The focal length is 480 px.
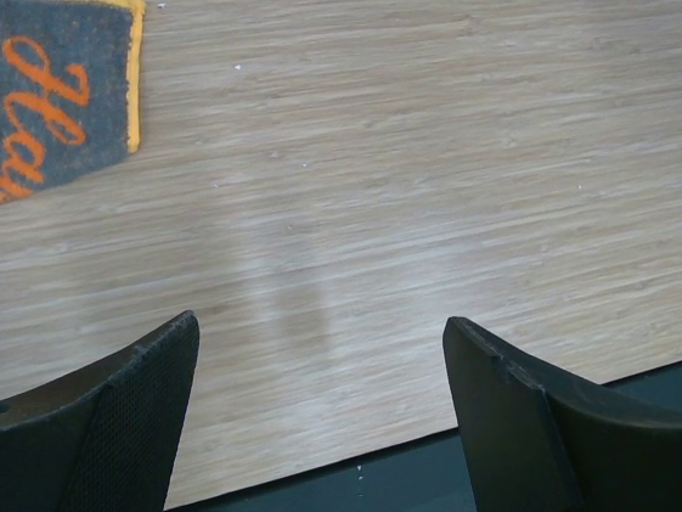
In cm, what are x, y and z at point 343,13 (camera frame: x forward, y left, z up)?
(33.1, -0.2, 16.6)

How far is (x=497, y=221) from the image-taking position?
34.3 cm

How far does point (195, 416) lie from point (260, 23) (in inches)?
10.11

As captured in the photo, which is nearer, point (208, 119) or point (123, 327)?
point (123, 327)

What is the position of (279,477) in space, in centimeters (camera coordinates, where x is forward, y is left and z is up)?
(29.8, 3.9, -14.1)

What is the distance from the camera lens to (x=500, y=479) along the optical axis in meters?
0.101

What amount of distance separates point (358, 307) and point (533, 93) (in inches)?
8.14

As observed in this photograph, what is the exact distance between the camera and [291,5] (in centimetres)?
32.3

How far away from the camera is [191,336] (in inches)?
5.41

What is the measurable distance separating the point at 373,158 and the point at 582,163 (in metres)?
0.164

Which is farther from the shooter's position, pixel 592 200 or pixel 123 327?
pixel 592 200

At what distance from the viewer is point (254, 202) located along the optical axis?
0.308 metres

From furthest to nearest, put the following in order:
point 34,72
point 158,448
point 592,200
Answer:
point 592,200
point 34,72
point 158,448

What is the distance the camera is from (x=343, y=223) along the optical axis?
31.9cm

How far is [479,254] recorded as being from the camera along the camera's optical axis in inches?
13.30

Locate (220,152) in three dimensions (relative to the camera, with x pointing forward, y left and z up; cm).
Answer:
(30.6, 7.7, 6.6)

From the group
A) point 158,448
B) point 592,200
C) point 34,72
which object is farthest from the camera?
point 592,200

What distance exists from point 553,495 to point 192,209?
265mm

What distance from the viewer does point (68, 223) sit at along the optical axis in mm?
284

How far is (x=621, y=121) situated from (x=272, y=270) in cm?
29.2

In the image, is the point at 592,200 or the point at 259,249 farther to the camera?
the point at 592,200

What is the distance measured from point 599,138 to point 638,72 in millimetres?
67

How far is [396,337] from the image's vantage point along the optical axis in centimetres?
32.1
